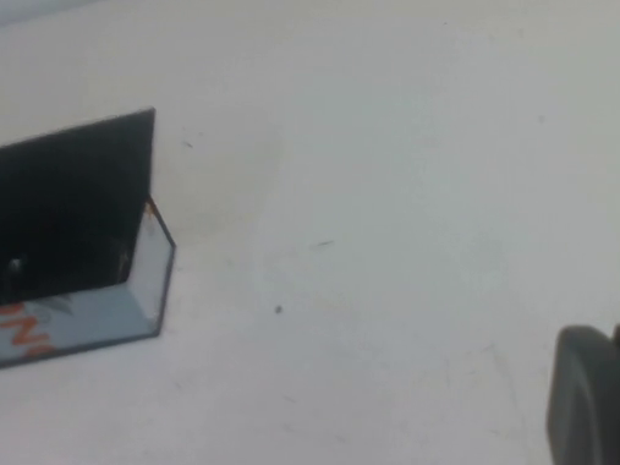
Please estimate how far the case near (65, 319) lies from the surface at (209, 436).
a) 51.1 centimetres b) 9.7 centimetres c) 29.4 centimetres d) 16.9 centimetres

b)

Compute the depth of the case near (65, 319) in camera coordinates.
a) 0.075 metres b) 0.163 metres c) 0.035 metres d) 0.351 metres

d)

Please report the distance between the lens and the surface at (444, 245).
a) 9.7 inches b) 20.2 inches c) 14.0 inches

c)

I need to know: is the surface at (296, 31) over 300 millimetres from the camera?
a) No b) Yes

b)

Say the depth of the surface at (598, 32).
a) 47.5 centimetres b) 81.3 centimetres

a)

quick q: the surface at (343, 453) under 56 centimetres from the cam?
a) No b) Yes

b)

